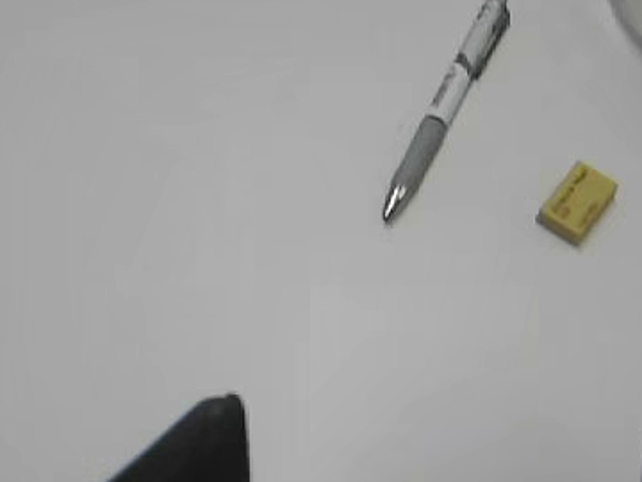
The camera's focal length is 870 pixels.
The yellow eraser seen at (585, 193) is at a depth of fifteen inches.
